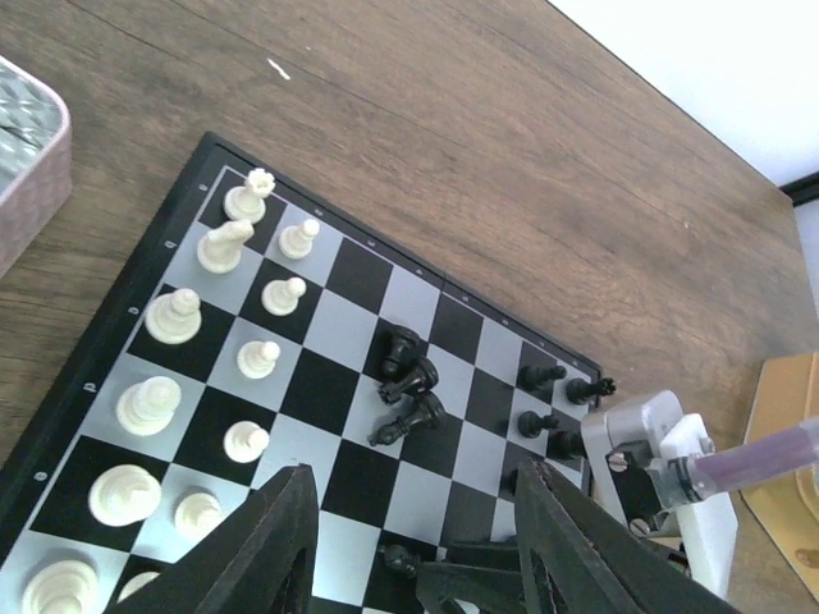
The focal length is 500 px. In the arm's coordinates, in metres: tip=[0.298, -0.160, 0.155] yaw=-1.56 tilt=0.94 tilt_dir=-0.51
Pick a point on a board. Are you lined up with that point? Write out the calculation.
Board: pixel (428, 491)
Where the gripper would land if it went straight down: (233, 493)
Error right in the picture ≈ 0.093 m
Error up in the picture ≈ 0.000 m
Picture right, in the arm's axes = (cos(yaw), sin(yaw)) = (cos(-1.56), sin(-1.56)) = (0.011, -1.000)
Picture up, in the arm's axes = (-sin(yaw), cos(yaw)) = (1.000, 0.011)
Move = error right · picture right + error up · picture up = 0.093 · (0.011, -1.000) + 0.000 · (1.000, 0.011) = (0.001, -0.093) m
Target = tip + move = (0.298, -0.160) + (0.001, -0.093) = (0.299, -0.253) m
Length of the move = √(0.001² + (-0.093)²) = 0.093 m
Lined up (within 0.02 m)? 0.093 ≥ 0.02, so no
